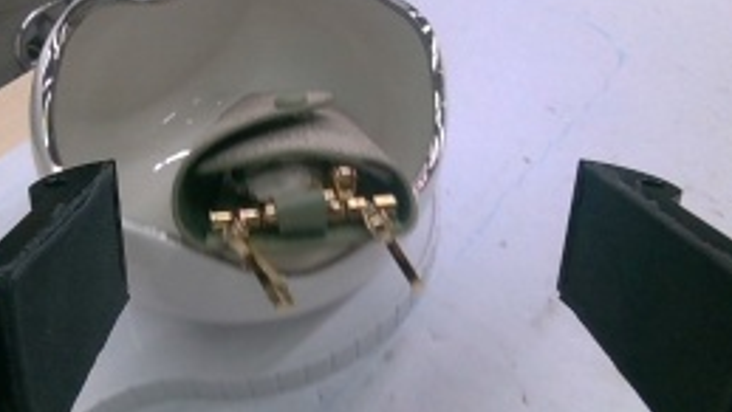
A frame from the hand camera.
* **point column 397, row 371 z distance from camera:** 227 mm.
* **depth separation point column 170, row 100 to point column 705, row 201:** 48 mm.
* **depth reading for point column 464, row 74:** 337 mm.
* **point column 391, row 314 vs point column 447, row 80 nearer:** Point column 391, row 314.
